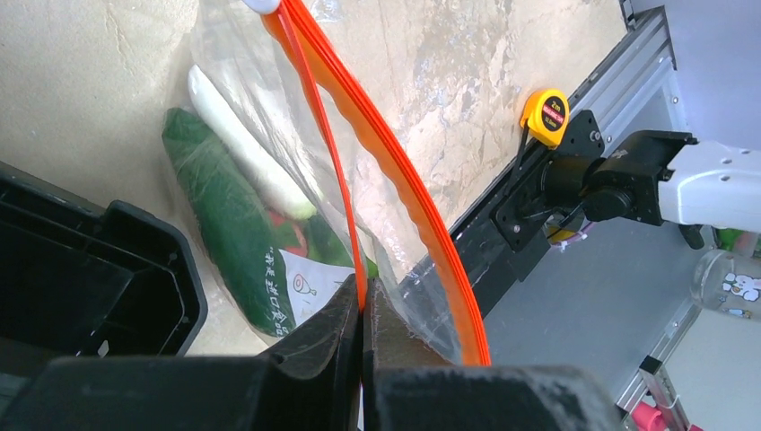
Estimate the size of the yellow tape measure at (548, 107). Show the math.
Real size: about 6.0 cm
Endpoints: (537, 138), (556, 89)
Apparent size = sqrt((556 - 537)^2 + (138 - 89)^2) = 53 px
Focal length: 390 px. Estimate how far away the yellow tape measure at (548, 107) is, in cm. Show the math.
Depth = focal length * real size / apparent size = 390 * 6.0 / 53 = 44.2 cm
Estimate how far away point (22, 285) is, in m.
0.223
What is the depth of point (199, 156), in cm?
27.4
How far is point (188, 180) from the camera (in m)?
0.274
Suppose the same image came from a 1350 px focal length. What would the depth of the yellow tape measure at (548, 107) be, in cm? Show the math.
Depth = focal length * real size / apparent size = 1350 * 6.0 / 53 = 152.8 cm
